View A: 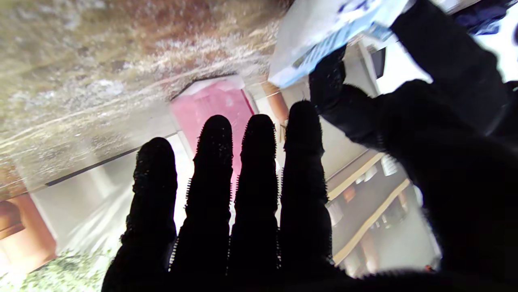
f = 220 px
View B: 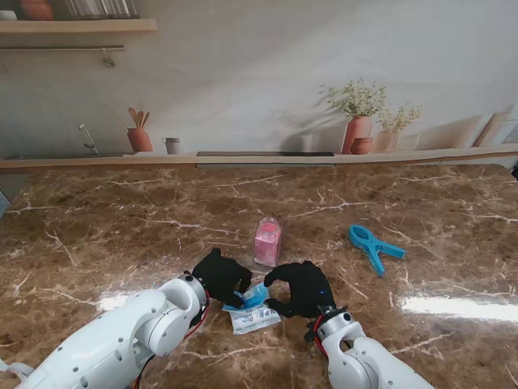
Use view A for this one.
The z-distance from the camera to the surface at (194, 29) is 97 mm.
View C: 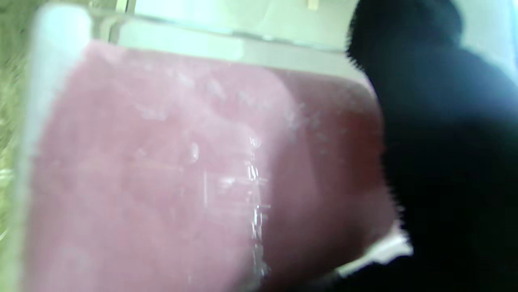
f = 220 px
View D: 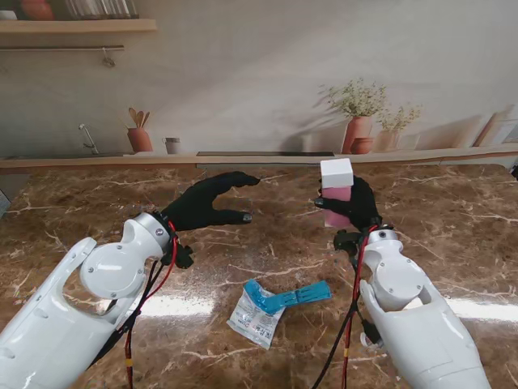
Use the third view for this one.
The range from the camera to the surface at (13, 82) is 224 mm.
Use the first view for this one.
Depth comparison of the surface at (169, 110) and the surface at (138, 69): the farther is the surface at (169, 110).
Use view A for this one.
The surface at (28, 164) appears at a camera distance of 200 mm.
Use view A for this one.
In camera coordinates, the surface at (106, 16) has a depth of 67 mm.
